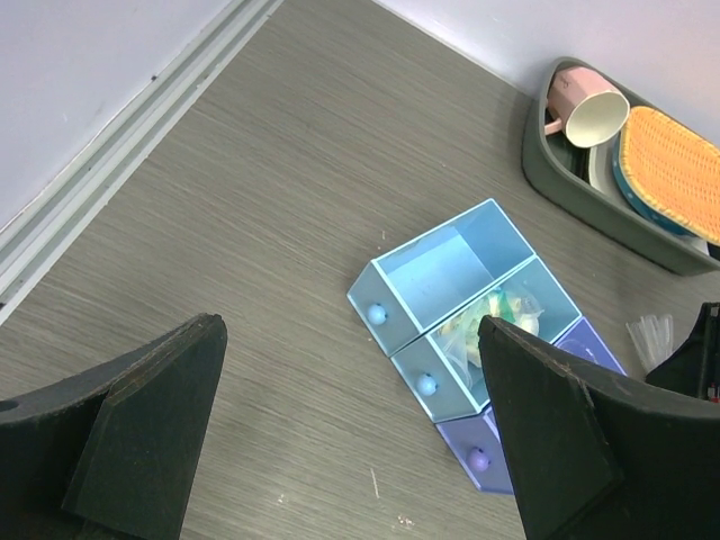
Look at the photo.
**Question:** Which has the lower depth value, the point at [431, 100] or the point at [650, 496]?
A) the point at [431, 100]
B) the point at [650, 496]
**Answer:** B

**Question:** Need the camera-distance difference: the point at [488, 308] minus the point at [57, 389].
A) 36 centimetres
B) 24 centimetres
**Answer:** A

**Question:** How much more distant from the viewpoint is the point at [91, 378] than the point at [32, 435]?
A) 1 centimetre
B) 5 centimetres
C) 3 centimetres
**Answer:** C

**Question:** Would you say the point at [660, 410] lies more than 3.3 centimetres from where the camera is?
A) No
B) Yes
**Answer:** B

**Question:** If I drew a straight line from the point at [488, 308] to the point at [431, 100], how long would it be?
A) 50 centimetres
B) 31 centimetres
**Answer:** B

